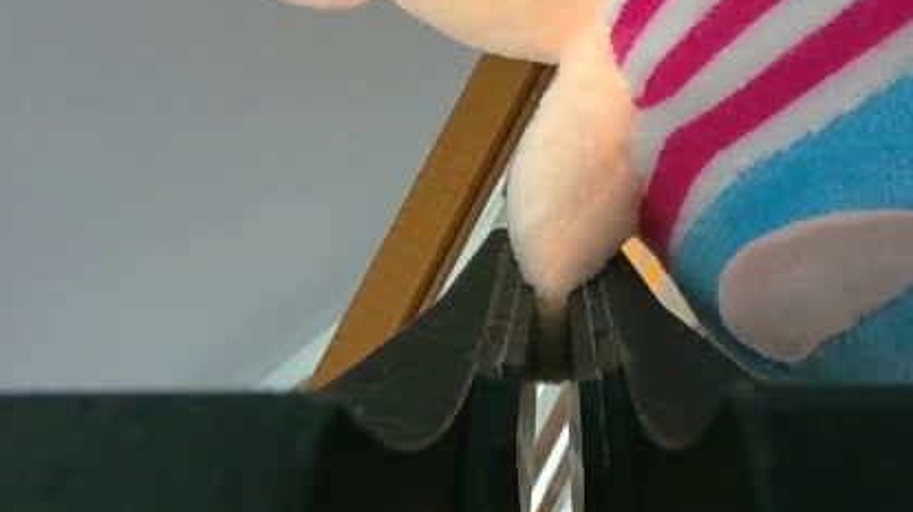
To open up the sideways distance to the peach-faced stuffed toy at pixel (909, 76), should the arm shift right or left as seen by the wrist camera?
A: right
B: left
B

Suppose someone pokes the peach-faced stuffed toy so it slides right in the picture; does it go away from the centre or toward the centre of the frame?
A: away from the centre
B: toward the centre
A

